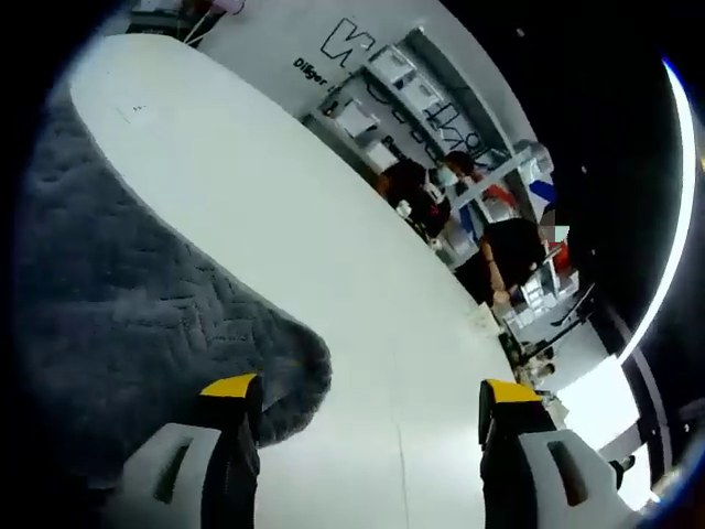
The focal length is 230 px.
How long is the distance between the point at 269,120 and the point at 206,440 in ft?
2.018

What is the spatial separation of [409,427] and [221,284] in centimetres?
24.0

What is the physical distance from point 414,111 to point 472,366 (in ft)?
5.785

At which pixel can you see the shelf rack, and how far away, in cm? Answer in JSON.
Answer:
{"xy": [409, 106], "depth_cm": 142.1}

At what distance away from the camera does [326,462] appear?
131 millimetres

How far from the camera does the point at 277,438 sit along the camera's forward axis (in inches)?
4.71

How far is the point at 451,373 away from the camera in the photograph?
15.65 inches

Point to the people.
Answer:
(485, 236)

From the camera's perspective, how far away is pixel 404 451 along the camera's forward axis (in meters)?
0.192

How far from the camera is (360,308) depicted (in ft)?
0.967

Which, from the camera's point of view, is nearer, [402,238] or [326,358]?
[326,358]

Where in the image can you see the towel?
[132,308]

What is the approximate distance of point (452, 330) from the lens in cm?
55.7

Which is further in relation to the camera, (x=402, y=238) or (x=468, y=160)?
(x=468, y=160)

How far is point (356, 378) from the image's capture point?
0.700 ft

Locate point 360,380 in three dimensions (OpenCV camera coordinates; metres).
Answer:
(-0.004, 0.105, 0.216)

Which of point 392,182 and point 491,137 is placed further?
point 491,137

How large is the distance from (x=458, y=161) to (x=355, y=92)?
1.362 m

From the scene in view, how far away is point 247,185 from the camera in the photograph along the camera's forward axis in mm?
250

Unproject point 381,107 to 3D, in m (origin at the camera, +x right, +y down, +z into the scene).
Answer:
(0.168, -1.694, 1.909)
